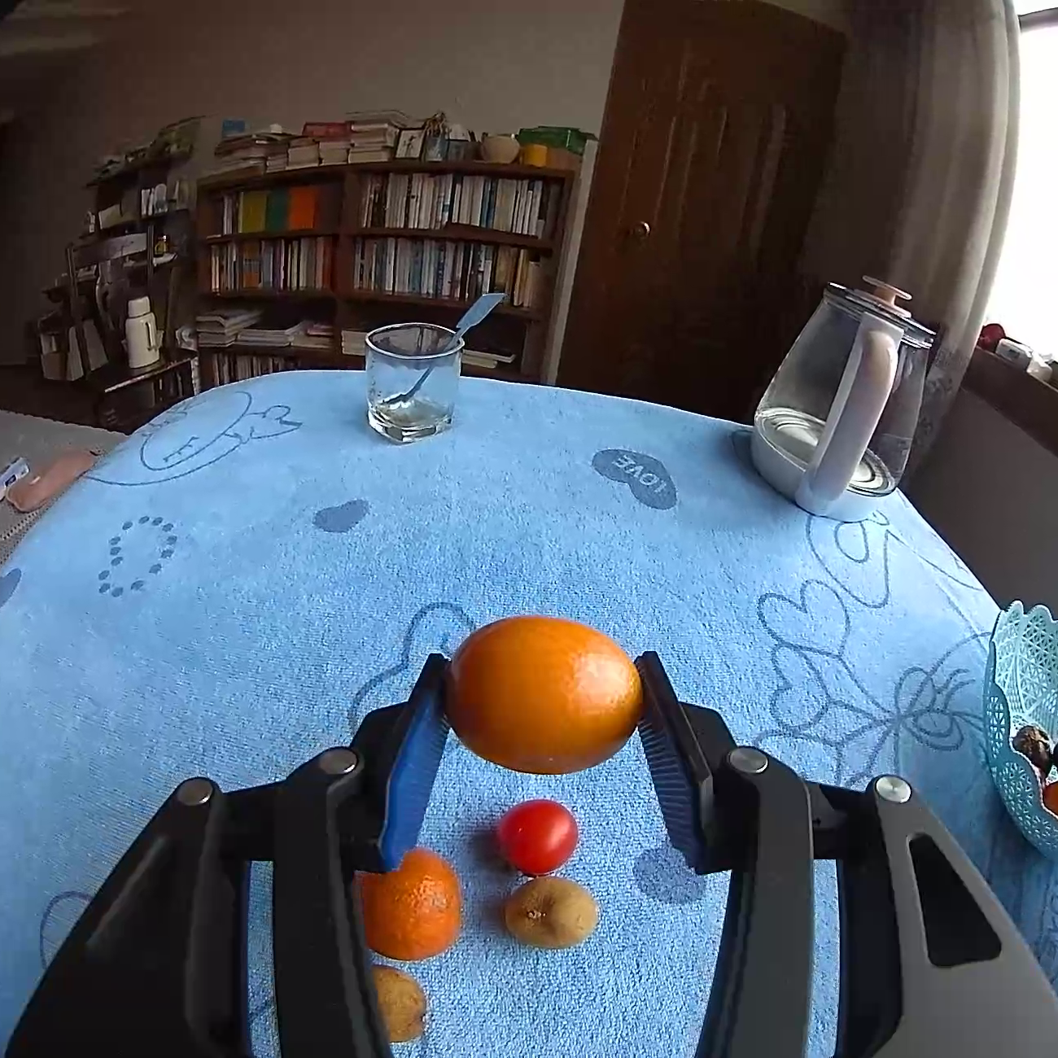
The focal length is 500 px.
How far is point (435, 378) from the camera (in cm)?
34.7
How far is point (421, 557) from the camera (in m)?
0.267
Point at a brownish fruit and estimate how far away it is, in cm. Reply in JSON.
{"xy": [550, 912], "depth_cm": 12.1}
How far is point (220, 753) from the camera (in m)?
0.156
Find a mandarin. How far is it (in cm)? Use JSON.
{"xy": [412, 904], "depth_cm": 10.7}
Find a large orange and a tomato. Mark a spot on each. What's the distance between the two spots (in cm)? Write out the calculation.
Large orange: pixel (546, 692), depth ~ 9.6 cm
Tomato: pixel (538, 835), depth ~ 14.4 cm
Gap across the image ~ 6.7 cm
Depth gap = 14.4 - 9.6 = 4.8 cm
Straight-line distance = sqrt(gap across the image**2 + depth gap**2) = sqrt(6.7**2 + 4.8**2) = 8.2 cm
